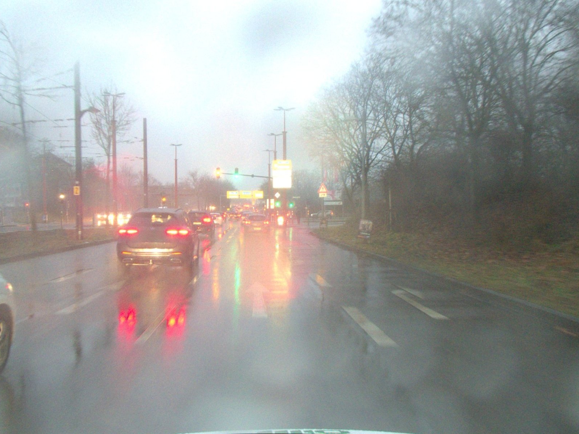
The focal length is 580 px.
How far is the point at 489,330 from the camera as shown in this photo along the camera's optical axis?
8.26 m

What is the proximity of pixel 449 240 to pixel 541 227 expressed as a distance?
5442 millimetres

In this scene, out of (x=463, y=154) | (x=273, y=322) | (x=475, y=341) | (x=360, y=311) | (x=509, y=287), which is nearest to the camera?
(x=475, y=341)

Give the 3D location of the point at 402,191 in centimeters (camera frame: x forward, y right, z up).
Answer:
(3941, 757, 165)

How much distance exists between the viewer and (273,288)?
65.2 meters

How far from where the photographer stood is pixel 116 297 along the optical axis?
43.5ft

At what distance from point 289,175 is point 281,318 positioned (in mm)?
15166

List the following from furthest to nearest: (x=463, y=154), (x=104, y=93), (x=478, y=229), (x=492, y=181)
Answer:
1. (x=104, y=93)
2. (x=463, y=154)
3. (x=492, y=181)
4. (x=478, y=229)

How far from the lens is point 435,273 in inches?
591

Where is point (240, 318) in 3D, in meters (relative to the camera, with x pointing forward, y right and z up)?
(64.48, -5.39, -10.69)

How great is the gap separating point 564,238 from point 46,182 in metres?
22.2

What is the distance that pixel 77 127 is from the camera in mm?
28059

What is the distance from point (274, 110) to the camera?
6459 centimetres

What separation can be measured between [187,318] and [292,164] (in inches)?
2063

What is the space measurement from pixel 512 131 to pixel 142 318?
2005 centimetres

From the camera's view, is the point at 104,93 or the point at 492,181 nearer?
the point at 492,181

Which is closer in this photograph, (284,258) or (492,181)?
(492,181)

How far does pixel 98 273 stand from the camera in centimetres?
1318

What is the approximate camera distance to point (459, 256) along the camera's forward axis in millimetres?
19666

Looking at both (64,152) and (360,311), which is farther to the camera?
(64,152)

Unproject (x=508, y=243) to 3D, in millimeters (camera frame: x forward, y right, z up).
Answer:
(17940, 6639, -776)

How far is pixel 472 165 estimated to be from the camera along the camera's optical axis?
79.3 feet

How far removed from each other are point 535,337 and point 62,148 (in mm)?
24693
